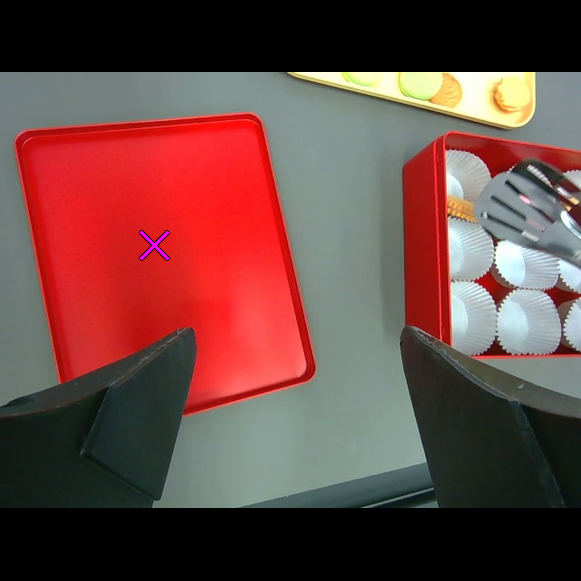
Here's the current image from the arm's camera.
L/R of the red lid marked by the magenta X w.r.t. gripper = Left.
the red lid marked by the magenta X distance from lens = 299 millimeters.
